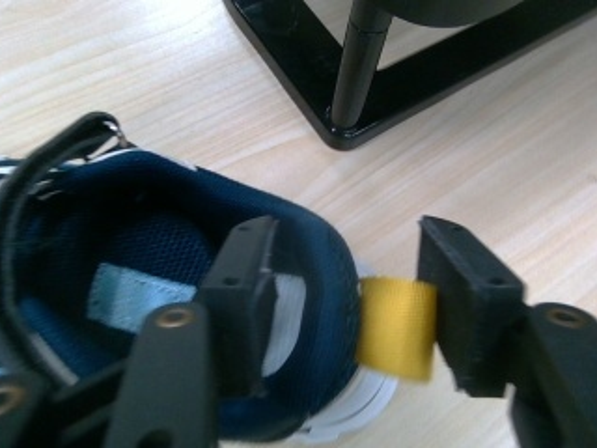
- viewer distance to the navy shoe seen at column 144, row 288 (m): 0.130
- sensor-to-point column 193, row 230 distance (m): 0.140
- the navy shoe seen at column 144, row 288 ↔ point column 573, row 167 distance (m): 0.234
- closer to viewer point column 495, row 219 vs point column 101, row 426: point column 101, row 426
- camera depth of point column 452, row 133 (m): 0.229
- point column 573, row 167 camera range (m): 0.226
- distance camera to point column 472, row 124 (m): 0.232
- point column 452, row 42 range from camera (m): 0.236
